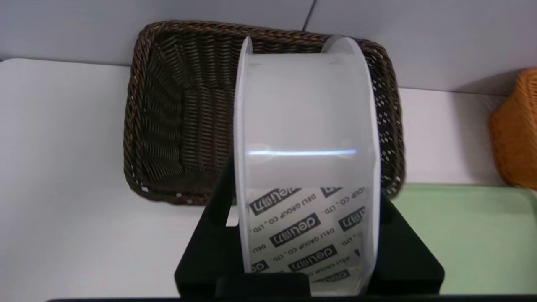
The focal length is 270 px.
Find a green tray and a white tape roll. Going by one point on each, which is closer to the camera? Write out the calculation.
Green tray: pixel (472, 222), depth ≈ 40.2 cm
White tape roll: pixel (308, 162), depth ≈ 6.8 cm
Compare the depths: 6.8 < 40.2
Closer to the camera: white tape roll
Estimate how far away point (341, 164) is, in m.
0.07
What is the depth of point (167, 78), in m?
0.34
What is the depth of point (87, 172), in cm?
34.7
